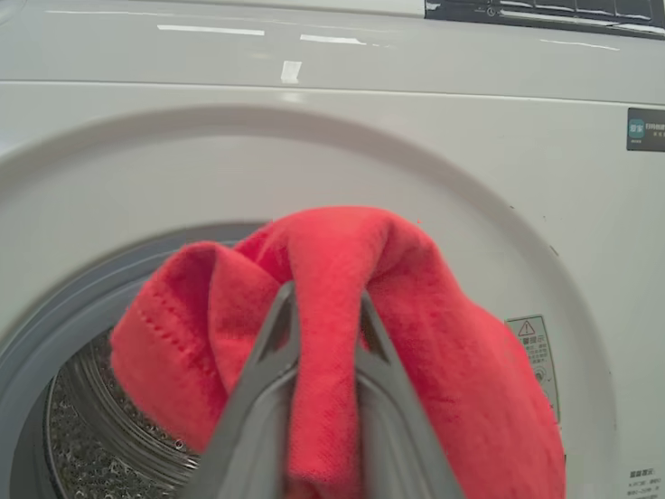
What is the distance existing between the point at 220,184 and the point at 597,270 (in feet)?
0.719

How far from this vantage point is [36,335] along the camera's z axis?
8.78 inches

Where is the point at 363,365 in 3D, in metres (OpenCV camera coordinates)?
(0.005, 0.020, 0.074)

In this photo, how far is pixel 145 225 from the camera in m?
0.225

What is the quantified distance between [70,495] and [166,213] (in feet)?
0.818

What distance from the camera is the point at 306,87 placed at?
0.218 m

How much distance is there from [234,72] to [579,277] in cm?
22.0

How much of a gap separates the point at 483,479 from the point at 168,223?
0.609 feet

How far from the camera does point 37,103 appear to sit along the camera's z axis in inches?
7.84

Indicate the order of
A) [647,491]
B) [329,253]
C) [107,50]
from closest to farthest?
1. [329,253]
2. [107,50]
3. [647,491]

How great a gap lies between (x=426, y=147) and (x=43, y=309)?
21.7cm

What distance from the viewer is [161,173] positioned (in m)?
0.221

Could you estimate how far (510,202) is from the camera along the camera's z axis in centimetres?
24.1

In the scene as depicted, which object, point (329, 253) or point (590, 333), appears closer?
point (329, 253)

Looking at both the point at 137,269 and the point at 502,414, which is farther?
the point at 137,269

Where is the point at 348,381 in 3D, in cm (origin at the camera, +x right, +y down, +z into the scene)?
(0.3, 2.2, 7.2)

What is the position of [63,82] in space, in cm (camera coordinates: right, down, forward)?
(-12.4, -7.7, 20.0)

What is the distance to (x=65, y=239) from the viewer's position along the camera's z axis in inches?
8.67

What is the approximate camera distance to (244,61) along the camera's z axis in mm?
212

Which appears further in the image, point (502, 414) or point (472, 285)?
point (472, 285)

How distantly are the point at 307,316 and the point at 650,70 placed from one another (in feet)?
0.890

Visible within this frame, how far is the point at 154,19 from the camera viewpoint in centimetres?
20.3

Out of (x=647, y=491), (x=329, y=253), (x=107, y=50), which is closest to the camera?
(x=329, y=253)
